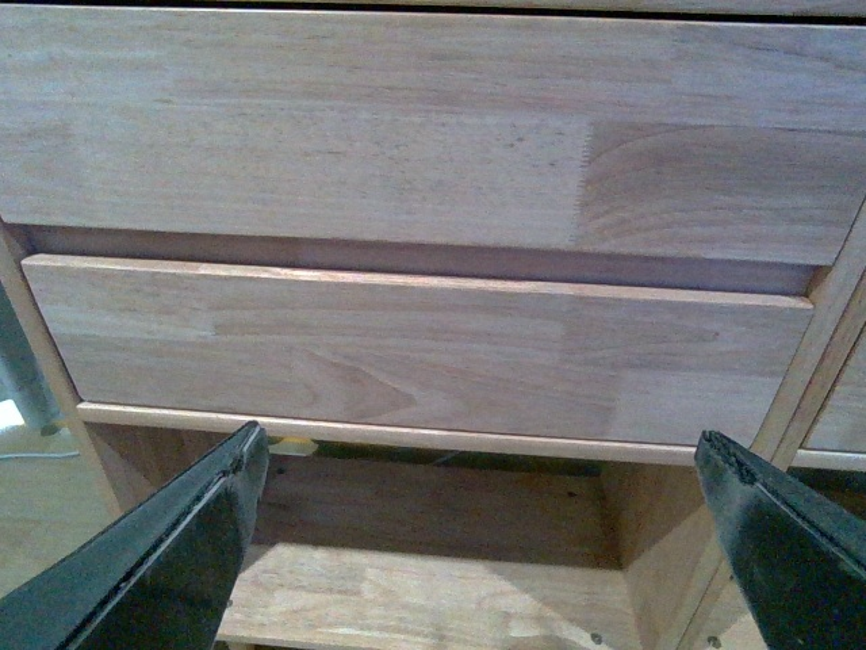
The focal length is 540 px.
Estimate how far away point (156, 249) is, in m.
0.38
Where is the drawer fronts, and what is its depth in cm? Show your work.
Pixel: (421, 345)
Edges: (53, 333), (783, 373)
Size in the image = √((783 - 53)² + (373 - 333)²) = 731 px
Actual size ≈ 54.3 cm
Depth = focal length × actual size / size in the image = 540 × 54.3 / 731 = 40.1 cm
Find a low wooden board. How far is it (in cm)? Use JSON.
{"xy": [407, 596], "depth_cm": 68.4}
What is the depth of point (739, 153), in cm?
30.3
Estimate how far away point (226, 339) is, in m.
0.40
